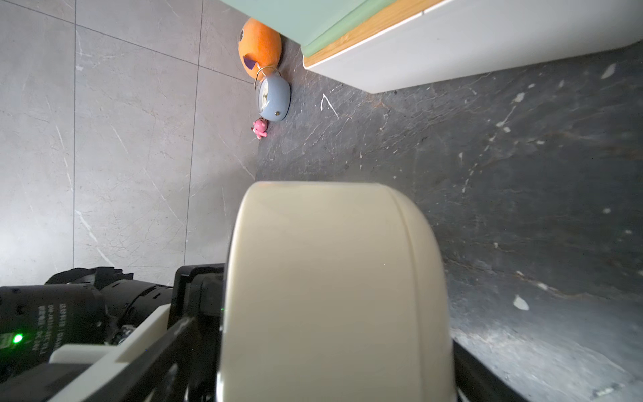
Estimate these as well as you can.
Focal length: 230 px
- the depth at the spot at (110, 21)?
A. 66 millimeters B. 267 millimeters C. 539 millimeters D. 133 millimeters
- C
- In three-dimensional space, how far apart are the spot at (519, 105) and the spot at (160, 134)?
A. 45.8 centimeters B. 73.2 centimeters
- B
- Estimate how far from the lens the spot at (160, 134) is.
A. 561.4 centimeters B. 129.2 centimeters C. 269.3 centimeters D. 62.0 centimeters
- D
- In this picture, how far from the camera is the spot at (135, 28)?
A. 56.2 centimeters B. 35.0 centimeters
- A
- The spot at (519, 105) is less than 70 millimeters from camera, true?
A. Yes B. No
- B
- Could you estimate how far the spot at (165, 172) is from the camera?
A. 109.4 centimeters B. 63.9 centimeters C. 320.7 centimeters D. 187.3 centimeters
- B
